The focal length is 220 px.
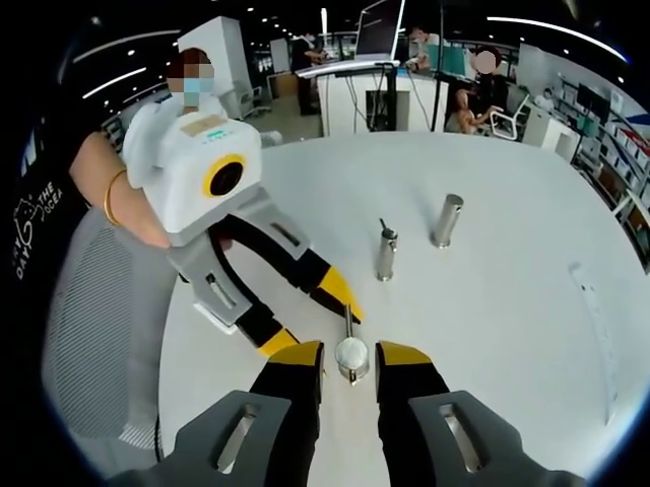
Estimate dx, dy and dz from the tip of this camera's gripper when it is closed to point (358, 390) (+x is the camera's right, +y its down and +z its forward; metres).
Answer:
(0.012, 0.056, 0.026)

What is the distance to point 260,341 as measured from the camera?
11.5 cm

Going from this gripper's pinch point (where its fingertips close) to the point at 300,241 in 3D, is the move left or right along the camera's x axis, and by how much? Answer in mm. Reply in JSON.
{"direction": "left", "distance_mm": 33}

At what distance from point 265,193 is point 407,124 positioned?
2071 mm

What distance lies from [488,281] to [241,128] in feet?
0.87

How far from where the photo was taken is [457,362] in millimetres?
154

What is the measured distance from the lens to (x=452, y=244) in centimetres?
23.9

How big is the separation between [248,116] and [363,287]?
15.089ft

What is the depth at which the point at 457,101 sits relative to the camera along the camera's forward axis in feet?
4.92

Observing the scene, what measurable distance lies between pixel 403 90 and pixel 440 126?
50.2 centimetres

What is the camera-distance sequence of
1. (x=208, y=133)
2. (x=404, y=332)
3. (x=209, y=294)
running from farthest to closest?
(x=404, y=332), (x=209, y=294), (x=208, y=133)

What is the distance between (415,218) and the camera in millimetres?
270

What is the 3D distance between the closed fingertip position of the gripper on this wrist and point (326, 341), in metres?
0.06

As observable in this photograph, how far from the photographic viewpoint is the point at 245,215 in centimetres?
14.4

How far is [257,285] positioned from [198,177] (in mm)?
163

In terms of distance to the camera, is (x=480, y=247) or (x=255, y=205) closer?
(x=255, y=205)

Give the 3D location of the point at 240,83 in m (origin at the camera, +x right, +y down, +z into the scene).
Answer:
(-1.888, -3.166, 2.917)

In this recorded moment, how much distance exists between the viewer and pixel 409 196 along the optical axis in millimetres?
300

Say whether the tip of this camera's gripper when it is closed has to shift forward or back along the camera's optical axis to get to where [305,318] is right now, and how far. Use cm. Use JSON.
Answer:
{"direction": "forward", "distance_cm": 7.3}

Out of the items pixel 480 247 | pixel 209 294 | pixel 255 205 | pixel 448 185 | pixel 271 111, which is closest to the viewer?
pixel 209 294

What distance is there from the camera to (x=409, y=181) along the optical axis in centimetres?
32.4

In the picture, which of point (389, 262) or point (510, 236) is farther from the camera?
point (510, 236)

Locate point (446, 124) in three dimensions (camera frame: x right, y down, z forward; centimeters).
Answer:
(111.7, -128.8, 176.7)

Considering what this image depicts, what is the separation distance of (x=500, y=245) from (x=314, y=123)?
9.931 feet

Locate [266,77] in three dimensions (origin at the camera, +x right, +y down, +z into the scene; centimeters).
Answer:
(-150.8, -358.5, 328.4)

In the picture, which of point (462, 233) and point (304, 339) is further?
point (462, 233)

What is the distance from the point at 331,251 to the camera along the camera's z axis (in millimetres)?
247
